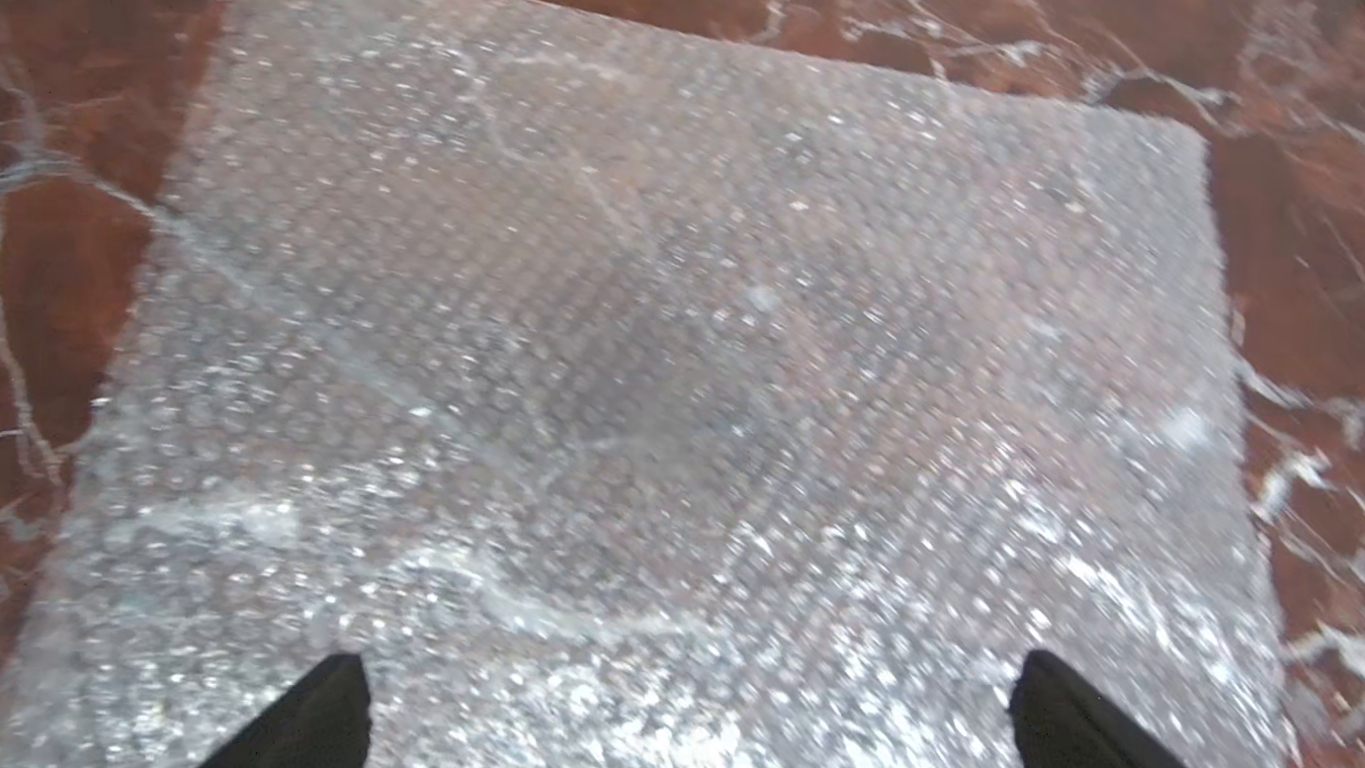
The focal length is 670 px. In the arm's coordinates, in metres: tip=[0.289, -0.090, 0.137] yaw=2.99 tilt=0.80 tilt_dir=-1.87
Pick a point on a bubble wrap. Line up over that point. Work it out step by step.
Bubble wrap: at (674, 384)
Going straight down, the gripper lands at: (627, 608)
Error right in the image ≈ 0.015 m
Error up in the image ≈ 0.070 m
Image right, in the arm's axes = (cos(yaw), sin(yaw)) = (cos(2.99), sin(2.99)) = (-0.989, 0.151)
Image up, in the arm's axes = (-sin(yaw), cos(yaw)) = (-0.151, -0.989)
Move = error right × image right + error up × image up = 0.015 × (-0.989, 0.151) + 0.070 × (-0.151, -0.989) = (-0.025, -0.067) m
Goal = tip + move = (0.289, -0.090) + (-0.025, -0.067) = (0.264, -0.157) m
Length of the move = √((-0.025)² + (-0.067)²) = 0.072 m
Lined up before the move (within 0.02 m)? 0.072 ≥ 0.02, so no
